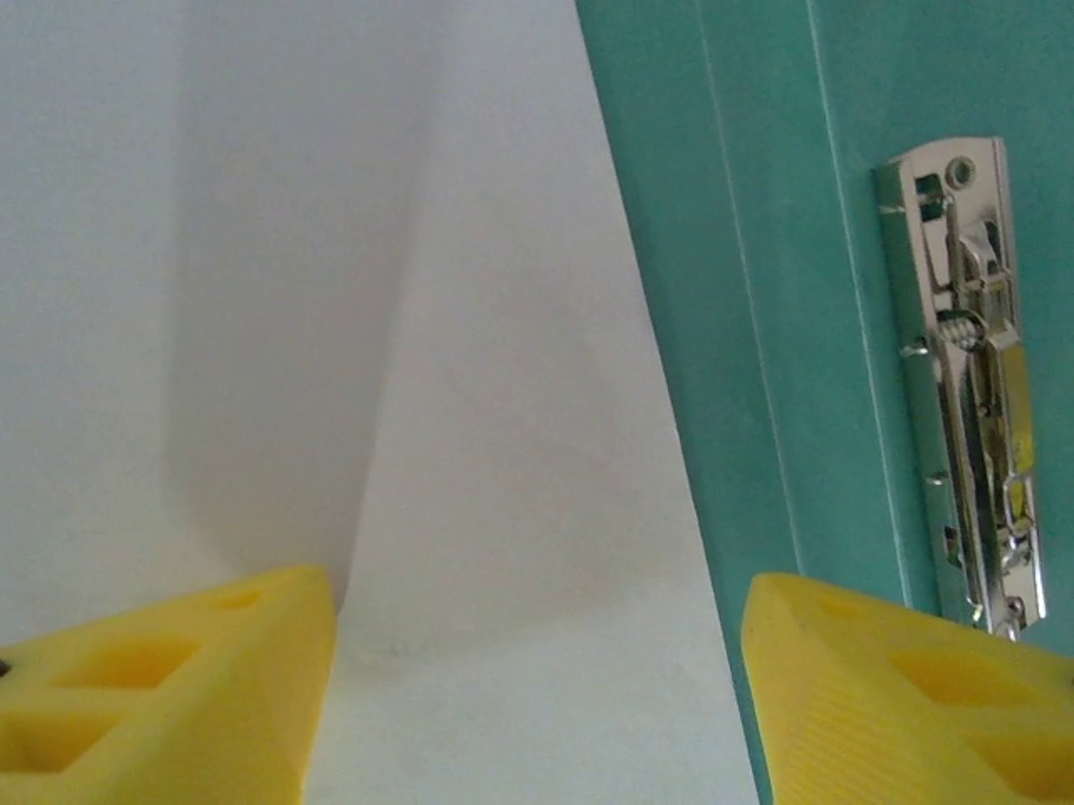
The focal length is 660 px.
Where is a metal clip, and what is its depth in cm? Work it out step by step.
Position in the image: (975, 386)
Endpoints: (908, 399), (1029, 381)
Size in pixels = √((1029 - 908)² + (399 - 381)²) = 122 px
Physical size ≈ 2.3 cm
Distance from the camera = focal length · physical size / size in pixels = 660 · 2.3 / 122 = 12.4 cm
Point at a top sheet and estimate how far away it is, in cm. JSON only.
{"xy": [522, 503], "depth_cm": 9.9}
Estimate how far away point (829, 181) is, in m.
0.106
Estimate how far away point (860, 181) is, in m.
0.108
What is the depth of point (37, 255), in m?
0.078
